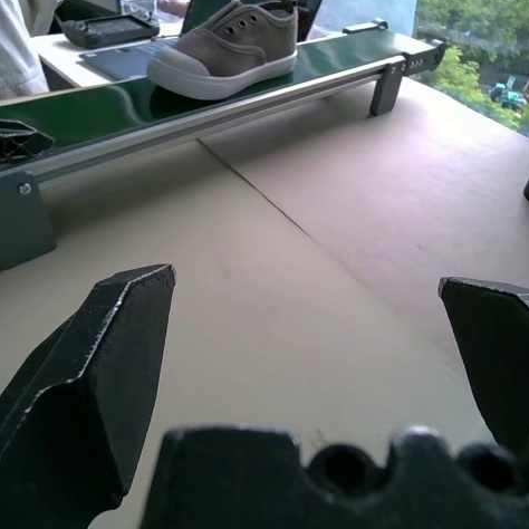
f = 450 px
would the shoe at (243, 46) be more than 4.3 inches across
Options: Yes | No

No

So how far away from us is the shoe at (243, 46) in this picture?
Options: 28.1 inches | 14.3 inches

14.3 inches

